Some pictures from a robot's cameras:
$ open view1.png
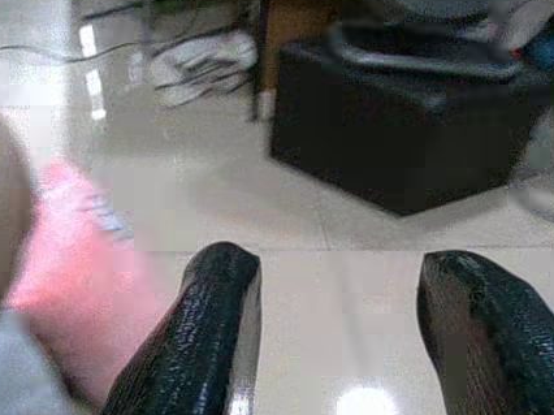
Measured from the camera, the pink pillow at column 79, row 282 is 574 mm away.
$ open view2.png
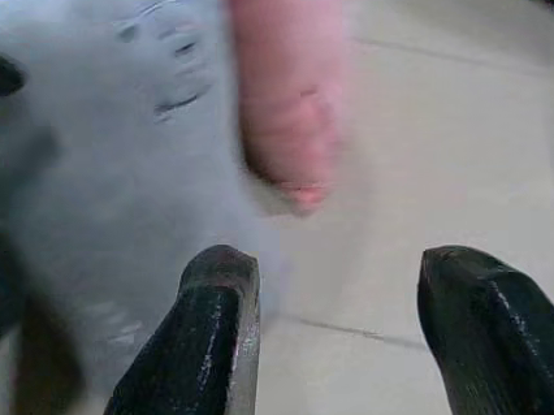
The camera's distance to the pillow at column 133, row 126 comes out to 345 mm.
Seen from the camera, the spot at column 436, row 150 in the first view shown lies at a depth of 1008 mm.
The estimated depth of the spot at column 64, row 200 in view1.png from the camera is 629 mm.
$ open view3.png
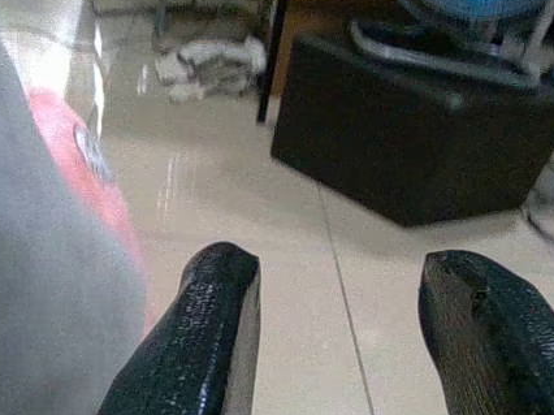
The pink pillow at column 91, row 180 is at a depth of 575 mm.
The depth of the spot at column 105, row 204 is 590 mm.
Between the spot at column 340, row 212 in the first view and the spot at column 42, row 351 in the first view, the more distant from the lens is the spot at column 340, row 212 in the first view.
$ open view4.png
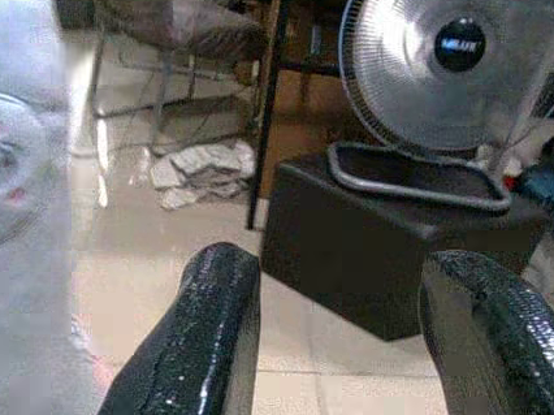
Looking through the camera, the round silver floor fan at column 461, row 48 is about 916 mm away.
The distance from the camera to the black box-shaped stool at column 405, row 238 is 953 mm.
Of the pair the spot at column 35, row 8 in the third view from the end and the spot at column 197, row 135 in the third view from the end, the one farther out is the spot at column 197, row 135 in the third view from the end.
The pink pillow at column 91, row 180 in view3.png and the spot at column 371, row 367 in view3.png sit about 481 mm from each other.
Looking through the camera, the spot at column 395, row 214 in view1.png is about 1115 mm away.
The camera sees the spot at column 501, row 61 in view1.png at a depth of 1051 mm.
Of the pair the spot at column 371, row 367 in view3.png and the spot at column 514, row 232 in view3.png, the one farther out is the spot at column 514, row 232 in view3.png.
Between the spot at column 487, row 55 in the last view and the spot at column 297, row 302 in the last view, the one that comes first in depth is the spot at column 487, row 55 in the last view.
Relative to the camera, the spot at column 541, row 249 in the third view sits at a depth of 1076 mm.
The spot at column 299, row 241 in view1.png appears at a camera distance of 1044 mm.
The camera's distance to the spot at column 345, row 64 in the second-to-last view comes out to 976 mm.
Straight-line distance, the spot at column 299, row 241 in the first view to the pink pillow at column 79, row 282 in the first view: 536 mm.
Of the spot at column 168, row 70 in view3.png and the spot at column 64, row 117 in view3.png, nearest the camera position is the spot at column 64, row 117 in view3.png.
